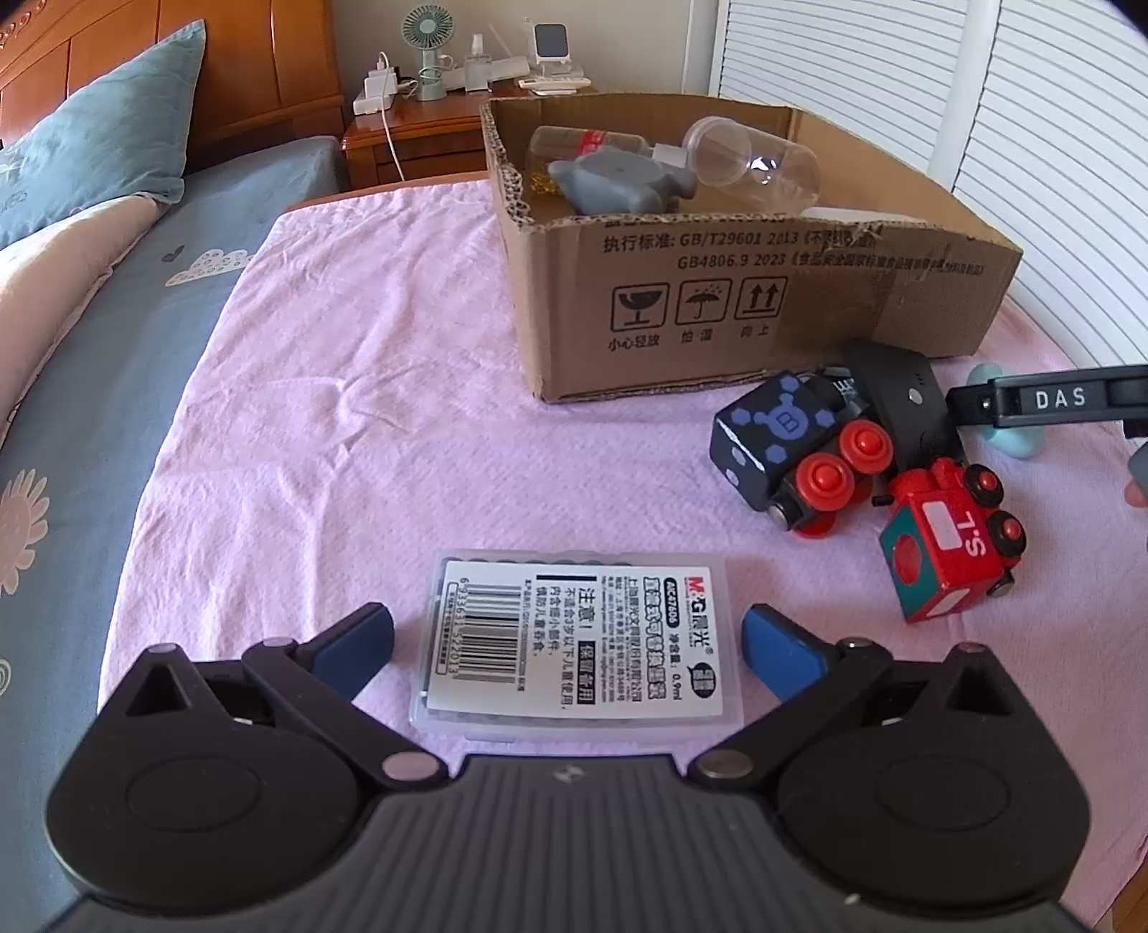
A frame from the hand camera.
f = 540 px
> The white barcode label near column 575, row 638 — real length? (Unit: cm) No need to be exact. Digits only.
8
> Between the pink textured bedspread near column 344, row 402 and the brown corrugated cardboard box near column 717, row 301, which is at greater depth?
pink textured bedspread
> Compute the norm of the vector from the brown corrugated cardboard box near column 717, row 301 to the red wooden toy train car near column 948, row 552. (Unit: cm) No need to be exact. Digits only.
11
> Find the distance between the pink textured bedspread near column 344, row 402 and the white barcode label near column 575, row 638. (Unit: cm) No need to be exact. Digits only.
13
